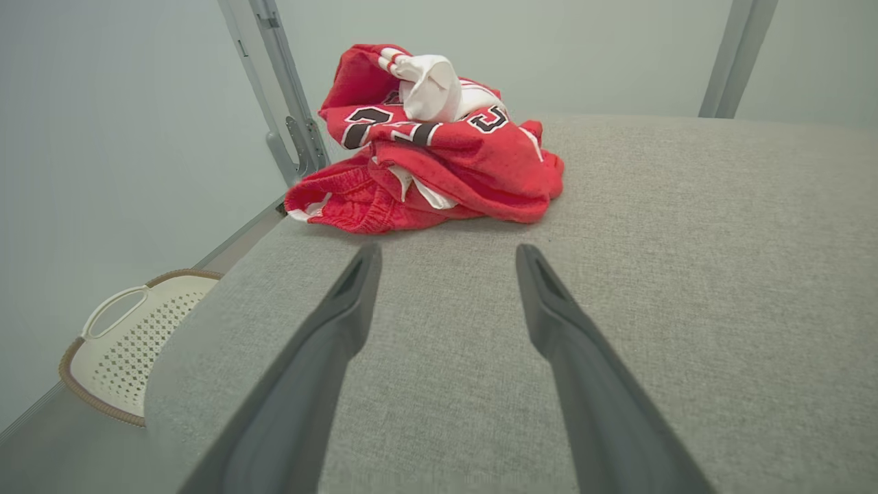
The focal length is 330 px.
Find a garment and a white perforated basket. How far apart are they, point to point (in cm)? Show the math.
Garment: at (432, 145), depth ≈ 23.6 cm
White perforated basket: at (127, 339), depth ≈ 54.6 cm
Gap in the image plane ≈ 57.9 cm
Depth gap = 54.6 − 23.6 = 31.0 cm
Straight-line distance = √(gap in the image plane² + depth gap²) = √(57.9² + 31.0²) = 65.7 cm
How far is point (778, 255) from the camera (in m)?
0.206
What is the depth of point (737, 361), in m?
0.167
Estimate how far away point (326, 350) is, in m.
0.069
